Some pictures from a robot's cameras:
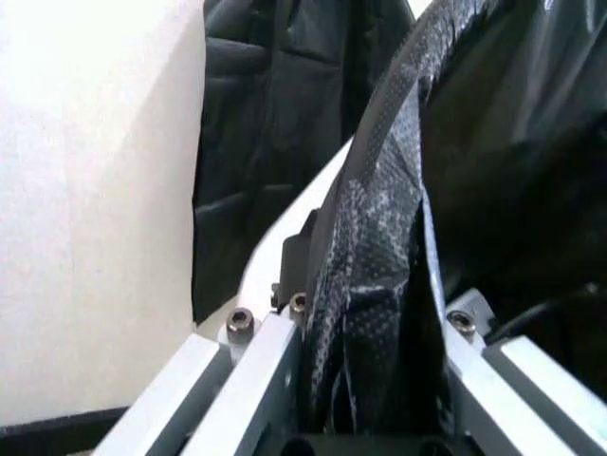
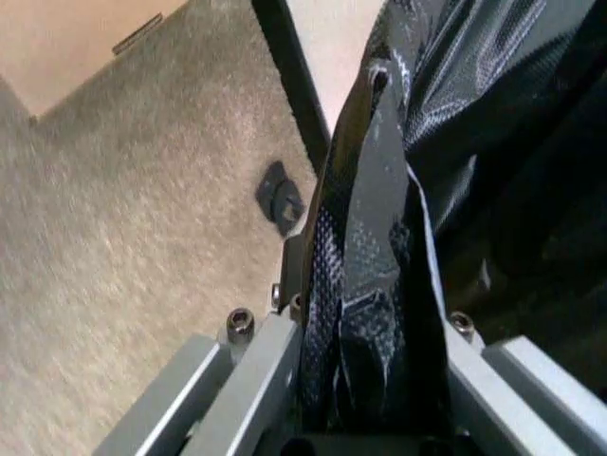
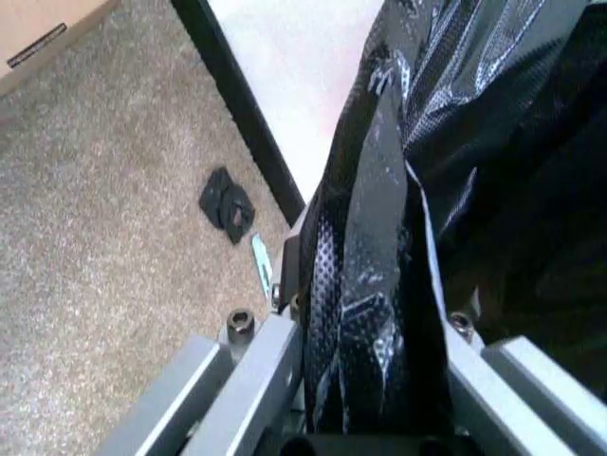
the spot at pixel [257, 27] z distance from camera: 356mm
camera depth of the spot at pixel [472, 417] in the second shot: 67mm
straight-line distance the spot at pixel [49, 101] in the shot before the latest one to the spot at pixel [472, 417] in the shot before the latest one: 252mm
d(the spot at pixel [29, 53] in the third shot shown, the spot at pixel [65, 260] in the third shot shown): 137mm
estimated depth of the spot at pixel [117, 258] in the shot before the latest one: 294mm
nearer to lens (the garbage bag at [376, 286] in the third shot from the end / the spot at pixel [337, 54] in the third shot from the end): The garbage bag at [376, 286] in the third shot from the end
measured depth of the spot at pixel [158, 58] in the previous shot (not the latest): 305mm
